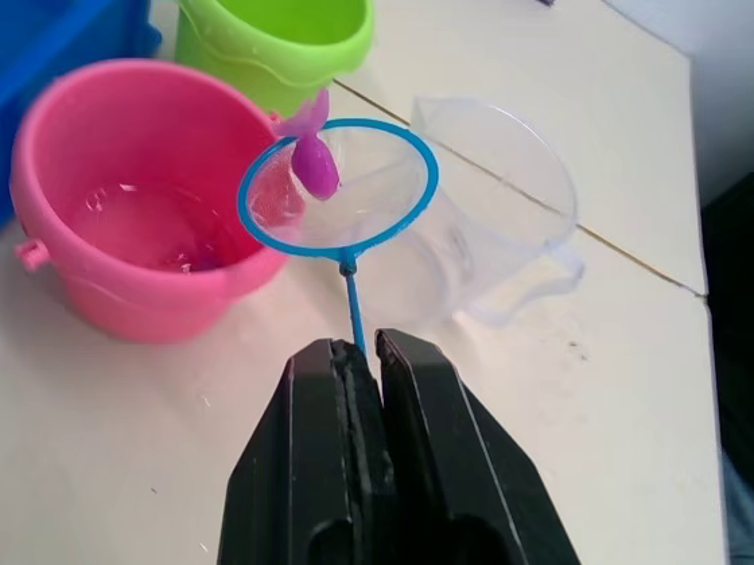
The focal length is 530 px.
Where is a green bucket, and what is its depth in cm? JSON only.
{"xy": [279, 50], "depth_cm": 25.6}
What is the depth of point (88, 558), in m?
0.199
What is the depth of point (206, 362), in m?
0.248
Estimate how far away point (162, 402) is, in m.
0.234
